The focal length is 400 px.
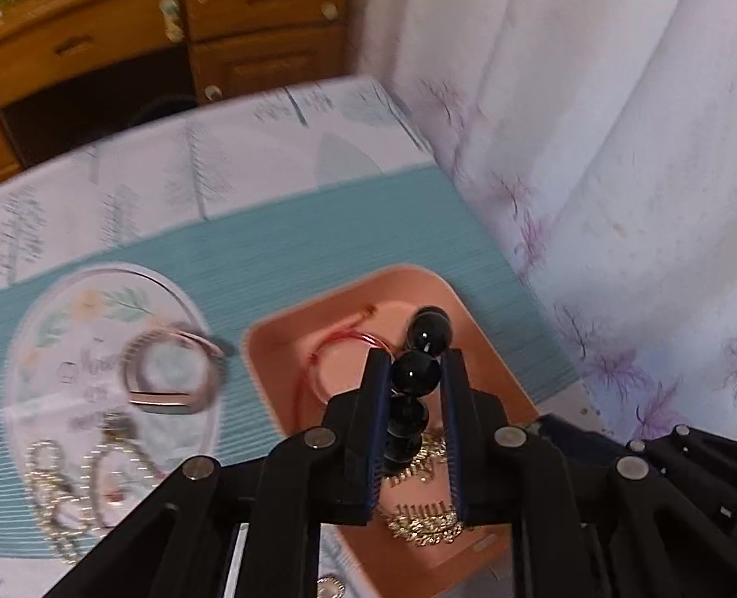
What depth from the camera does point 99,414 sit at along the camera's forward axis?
0.754ft

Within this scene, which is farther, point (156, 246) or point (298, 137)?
point (298, 137)

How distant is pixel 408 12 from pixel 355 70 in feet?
1.029

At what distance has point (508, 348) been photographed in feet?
0.915

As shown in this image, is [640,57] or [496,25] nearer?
[640,57]

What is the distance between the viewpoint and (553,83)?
13.29 inches

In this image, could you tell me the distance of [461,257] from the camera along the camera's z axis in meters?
0.314

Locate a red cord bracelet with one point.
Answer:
(330, 356)

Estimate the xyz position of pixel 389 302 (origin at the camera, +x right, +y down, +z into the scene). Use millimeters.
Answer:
(14, 2, 280)

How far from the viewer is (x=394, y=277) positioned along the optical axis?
0.254 metres

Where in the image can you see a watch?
(172, 376)

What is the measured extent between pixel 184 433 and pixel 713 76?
1.413 feet

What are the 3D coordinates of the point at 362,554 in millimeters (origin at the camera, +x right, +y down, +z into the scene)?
(-7, 143, 192)

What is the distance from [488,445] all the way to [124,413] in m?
0.253

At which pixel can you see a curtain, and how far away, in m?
(688,99), 0.193 m

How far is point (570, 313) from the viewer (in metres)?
0.410

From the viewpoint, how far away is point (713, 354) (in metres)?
0.277

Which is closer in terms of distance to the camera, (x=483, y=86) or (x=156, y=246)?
(x=156, y=246)

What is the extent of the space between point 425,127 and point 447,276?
17.19 inches

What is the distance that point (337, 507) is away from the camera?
0.071 metres
